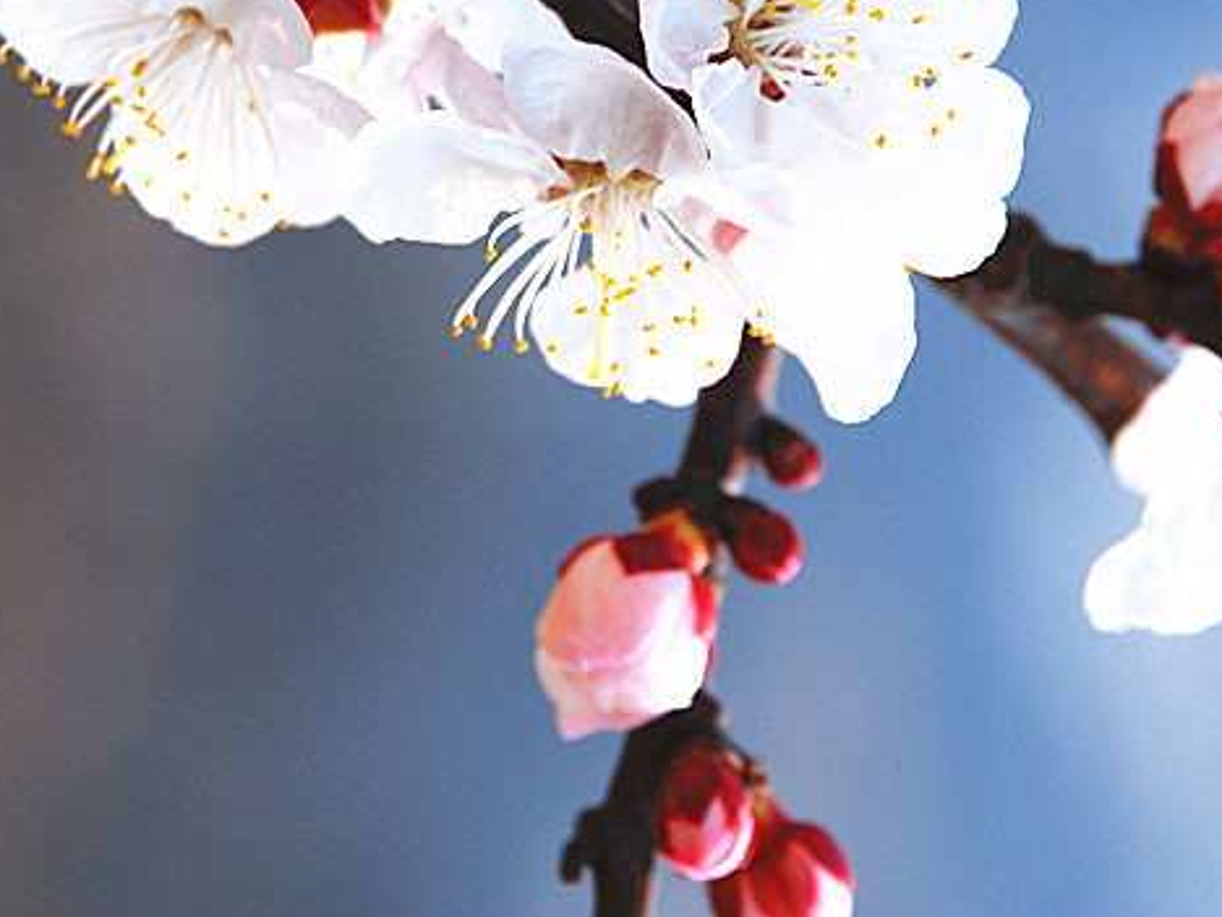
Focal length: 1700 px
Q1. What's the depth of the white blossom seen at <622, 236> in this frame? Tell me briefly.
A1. Approximately 0.110 meters.

